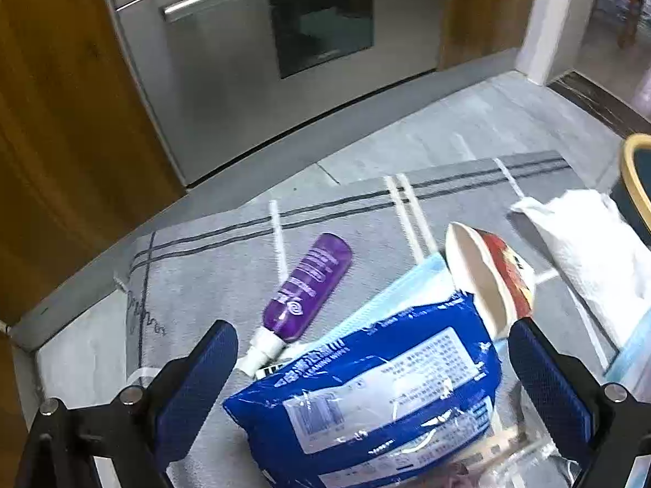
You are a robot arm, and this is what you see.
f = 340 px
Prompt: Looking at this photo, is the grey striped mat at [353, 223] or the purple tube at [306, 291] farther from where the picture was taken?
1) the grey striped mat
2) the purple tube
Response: 1

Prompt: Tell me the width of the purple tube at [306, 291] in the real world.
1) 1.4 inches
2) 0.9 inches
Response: 1

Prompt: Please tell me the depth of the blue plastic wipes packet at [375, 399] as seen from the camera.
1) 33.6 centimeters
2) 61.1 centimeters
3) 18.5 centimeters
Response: 3

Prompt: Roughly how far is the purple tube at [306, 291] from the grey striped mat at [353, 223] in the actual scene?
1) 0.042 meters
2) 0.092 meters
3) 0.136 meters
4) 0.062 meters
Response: 2

